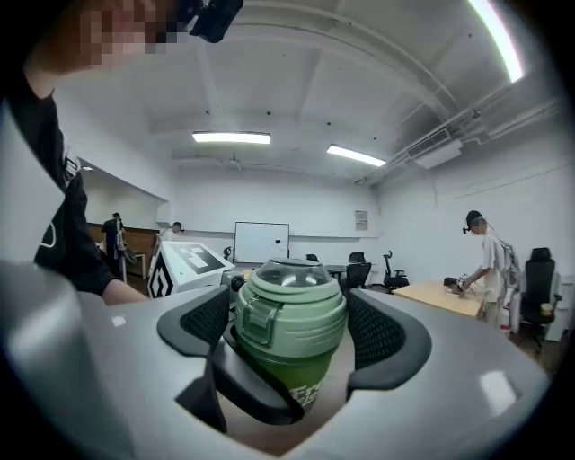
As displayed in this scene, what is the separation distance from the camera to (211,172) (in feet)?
10.107

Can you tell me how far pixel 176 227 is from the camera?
2673mm

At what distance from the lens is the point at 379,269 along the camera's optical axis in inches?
139.79

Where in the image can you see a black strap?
[257,391]

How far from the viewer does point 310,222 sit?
3.378 meters

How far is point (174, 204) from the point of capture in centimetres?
285.2

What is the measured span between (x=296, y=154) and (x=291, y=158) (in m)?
0.155

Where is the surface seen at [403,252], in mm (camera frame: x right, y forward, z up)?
(2990, 2783, -699)

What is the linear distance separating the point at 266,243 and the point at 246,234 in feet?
1.576

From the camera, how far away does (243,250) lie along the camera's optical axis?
114.95 inches

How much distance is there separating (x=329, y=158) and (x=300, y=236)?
2.045 m

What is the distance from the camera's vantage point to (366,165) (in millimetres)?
3102

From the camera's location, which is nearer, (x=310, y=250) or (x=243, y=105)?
(x=243, y=105)

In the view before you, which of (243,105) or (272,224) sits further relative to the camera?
(272,224)

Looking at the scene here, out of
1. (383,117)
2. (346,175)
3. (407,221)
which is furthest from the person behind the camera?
(346,175)

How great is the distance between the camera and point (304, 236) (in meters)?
3.347

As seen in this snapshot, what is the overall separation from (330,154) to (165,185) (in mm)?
3917

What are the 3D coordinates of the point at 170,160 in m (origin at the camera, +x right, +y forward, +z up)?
(-2.789, 2.461, 1.543)
